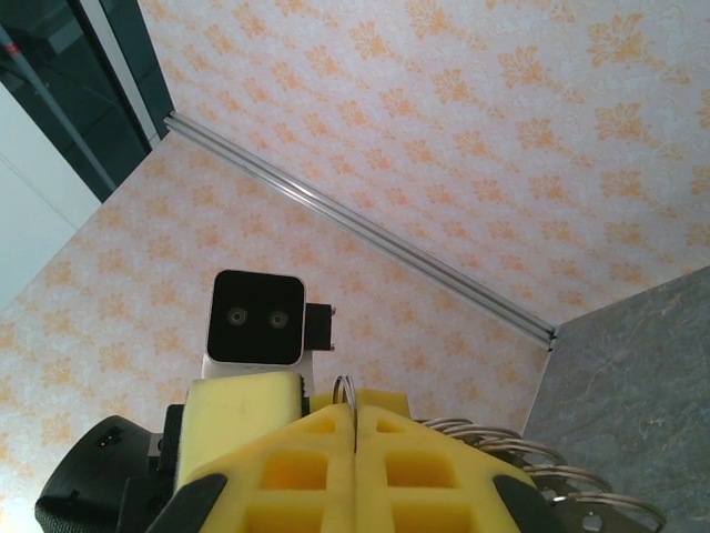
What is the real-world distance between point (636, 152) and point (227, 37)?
603mm

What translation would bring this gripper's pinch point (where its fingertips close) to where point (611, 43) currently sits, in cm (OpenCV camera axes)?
(24.5, -24.8, 32.5)

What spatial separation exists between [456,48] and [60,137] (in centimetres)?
256.0

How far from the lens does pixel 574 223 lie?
64.1 cm

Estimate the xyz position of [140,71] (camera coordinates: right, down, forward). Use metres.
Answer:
(-1.339, -1.168, 2.627)

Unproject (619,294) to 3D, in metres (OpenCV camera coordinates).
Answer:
(0.434, 0.053, 0.718)

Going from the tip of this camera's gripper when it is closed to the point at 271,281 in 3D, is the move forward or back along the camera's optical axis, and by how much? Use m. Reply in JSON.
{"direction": "forward", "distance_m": 0.106}

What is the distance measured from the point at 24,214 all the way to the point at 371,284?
2.19 m

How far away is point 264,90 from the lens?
74.5 centimetres

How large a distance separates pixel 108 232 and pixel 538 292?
0.86m

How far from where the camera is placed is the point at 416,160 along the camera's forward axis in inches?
27.55

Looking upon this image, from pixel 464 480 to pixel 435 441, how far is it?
0.01 m

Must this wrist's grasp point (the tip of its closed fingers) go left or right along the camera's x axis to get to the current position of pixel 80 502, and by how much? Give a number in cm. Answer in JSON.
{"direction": "left", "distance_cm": 12.9}

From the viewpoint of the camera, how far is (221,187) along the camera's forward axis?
93.7 cm

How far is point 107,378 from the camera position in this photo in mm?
773

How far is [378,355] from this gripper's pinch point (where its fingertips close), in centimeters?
78.7

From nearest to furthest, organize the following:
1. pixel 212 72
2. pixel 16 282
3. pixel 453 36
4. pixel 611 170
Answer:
pixel 453 36
pixel 611 170
pixel 212 72
pixel 16 282

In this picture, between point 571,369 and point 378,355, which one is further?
point 378,355

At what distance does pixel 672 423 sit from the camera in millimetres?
480

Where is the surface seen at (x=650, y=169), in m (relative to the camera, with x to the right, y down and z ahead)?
(0.342, -0.110, 0.505)

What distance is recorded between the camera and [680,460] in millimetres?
448

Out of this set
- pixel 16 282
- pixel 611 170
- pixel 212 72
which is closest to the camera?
pixel 611 170

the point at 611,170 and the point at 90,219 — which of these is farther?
the point at 90,219

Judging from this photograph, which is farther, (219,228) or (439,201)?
(219,228)

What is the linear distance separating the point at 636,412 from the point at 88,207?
9.417 ft

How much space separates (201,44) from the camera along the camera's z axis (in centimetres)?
72.6

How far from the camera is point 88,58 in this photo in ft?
7.59
